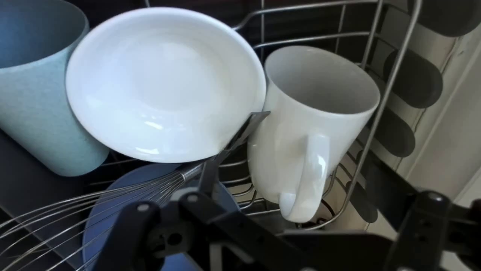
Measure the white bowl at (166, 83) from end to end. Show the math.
True span ≈ 13.1 cm
Endpoints: (102, 22), (226, 144)
Span in pixels = sqrt((226 - 102)^2 + (144 - 22)^2) = 174 px
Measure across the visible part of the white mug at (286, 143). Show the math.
True span ≈ 15.6 cm
Endpoints: (257, 194), (338, 55)
Span in pixels = sqrt((338 - 257)^2 + (194 - 55)^2) = 161 px
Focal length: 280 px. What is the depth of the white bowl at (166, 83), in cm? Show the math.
Depth = focal length * true span / span in pixels = 280 * 13.1 / 174 = 21.1 cm
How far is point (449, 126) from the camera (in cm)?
27.1
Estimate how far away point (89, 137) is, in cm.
22.5
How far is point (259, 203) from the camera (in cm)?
39.0
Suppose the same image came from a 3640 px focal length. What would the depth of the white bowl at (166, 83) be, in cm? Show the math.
Depth = focal length * true span / span in pixels = 3640 * 13.1 / 174 = 274.0 cm
